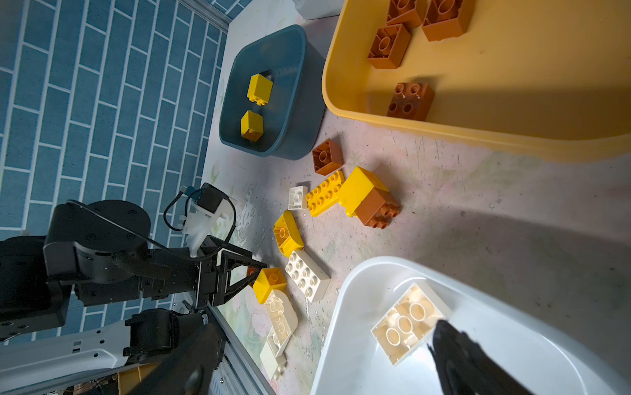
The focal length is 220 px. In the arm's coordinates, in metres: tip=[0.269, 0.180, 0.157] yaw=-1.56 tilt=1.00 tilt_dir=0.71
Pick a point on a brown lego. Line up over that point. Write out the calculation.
Brown lego: at (391, 41)
Going straight down, the gripper lands at: (426, 300)
Offset right in the image ≈ -0.005 m
Offset up in the image ≈ 0.236 m
Image right, in the arm's axes = (cos(yaw), sin(yaw)) = (cos(-1.56), sin(-1.56)) = (0.011, -1.000)
Image up, in the arm's axes = (-sin(yaw), cos(yaw)) = (1.000, 0.011)
Move = offset right × image right + offset up × image up = -0.005 × (0.011, -1.000) + 0.236 × (1.000, 0.011) = (0.236, 0.008) m
Goal = tip + move = (0.269, 0.180) + (0.236, 0.008) = (0.505, 0.188) m
Distance to move = √(0.236² + 0.008²) = 0.236 m
Lined up already (within 0.02 m)? 0.236 ≥ 0.02, so no
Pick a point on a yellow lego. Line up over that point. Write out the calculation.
Yellow lego: at (323, 196)
Going straight down, the gripper lands at: (426, 300)
Offset right in the image ≈ -0.124 m
Offset up in the image ≈ 0.106 m
Image right, in the arm's axes = (cos(yaw), sin(yaw)) = (cos(-1.56), sin(-1.56)) = (0.011, -1.000)
Image up, in the arm's axes = (-sin(yaw), cos(yaw)) = (1.000, 0.011)
Move = offset right × image right + offset up × image up = -0.124 × (0.011, -1.000) + 0.106 × (1.000, 0.011) = (0.105, 0.125) m
Goal = tip + move = (0.269, 0.180) + (0.105, 0.125) = (0.374, 0.305) m
Distance to move = √(0.105² + 0.125²) = 0.163 m
Lined up already (within 0.02 m)? 0.163 ≥ 0.02, so no
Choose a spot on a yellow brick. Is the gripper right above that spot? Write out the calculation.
Yellow brick: at (253, 119)
Going straight down, the gripper lands at: (426, 300)
Offset right in the image ≈ -0.289 m
Offset up in the image ≈ 0.280 m
Image right, in the arm's axes = (cos(yaw), sin(yaw)) = (cos(-1.56), sin(-1.56)) = (0.011, -1.000)
Image up, in the arm's axes = (-sin(yaw), cos(yaw)) = (1.000, 0.011)
Move = offset right × image right + offset up × image up = -0.289 × (0.011, -1.000) + 0.280 × (1.000, 0.011) = (0.277, 0.292) m
Goal = tip + move = (0.269, 0.180) + (0.277, 0.292) = (0.546, 0.472) m
Distance to move = √(0.277² + 0.292²) = 0.402 m
Lined up (within 0.02 m)? 0.402 ≥ 0.02, so no
